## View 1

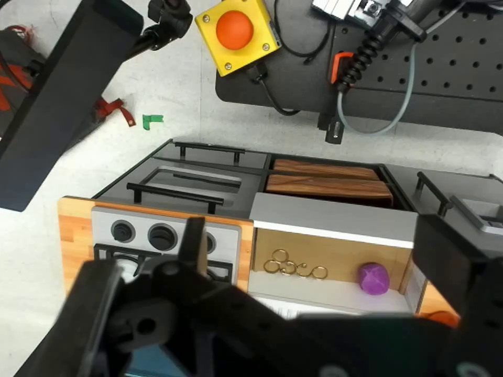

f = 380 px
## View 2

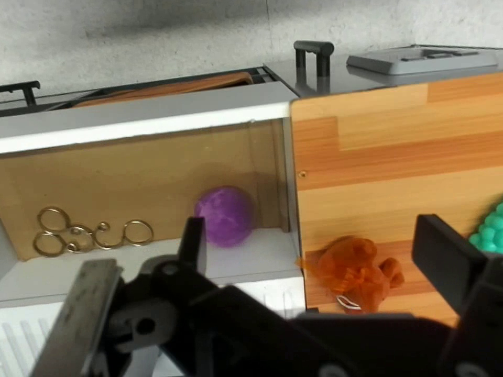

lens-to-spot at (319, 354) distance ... 2.8 in
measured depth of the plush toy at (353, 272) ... 12.9 in
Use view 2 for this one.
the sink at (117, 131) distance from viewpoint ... 12.8 in
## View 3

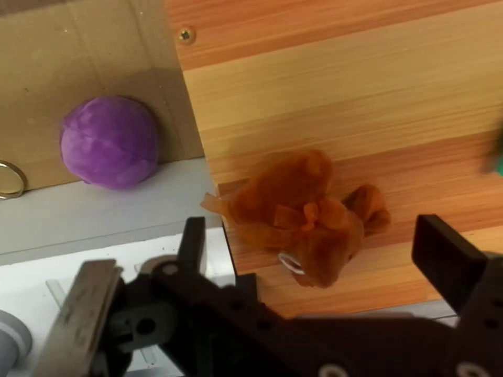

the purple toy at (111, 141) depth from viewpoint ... 9.7 in
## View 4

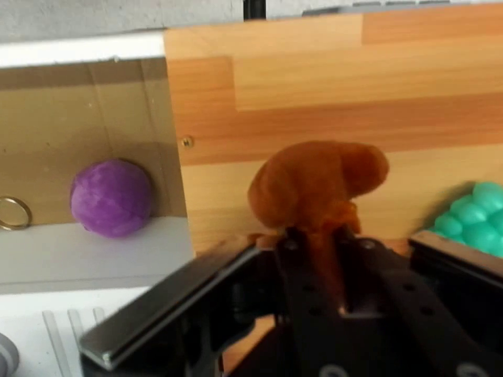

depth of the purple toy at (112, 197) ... 11.8 in
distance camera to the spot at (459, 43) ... 8.2 in
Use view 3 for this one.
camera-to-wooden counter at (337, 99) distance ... 7.3 in
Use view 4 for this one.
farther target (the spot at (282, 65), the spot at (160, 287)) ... The spot at (282, 65)
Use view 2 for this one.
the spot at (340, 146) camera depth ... 12.6 in
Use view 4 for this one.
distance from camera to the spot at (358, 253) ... 4.8 in
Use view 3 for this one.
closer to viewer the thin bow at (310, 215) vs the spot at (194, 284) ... The spot at (194, 284)
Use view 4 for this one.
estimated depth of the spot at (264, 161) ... 9.4 in
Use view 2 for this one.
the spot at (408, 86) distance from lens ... 11.8 in
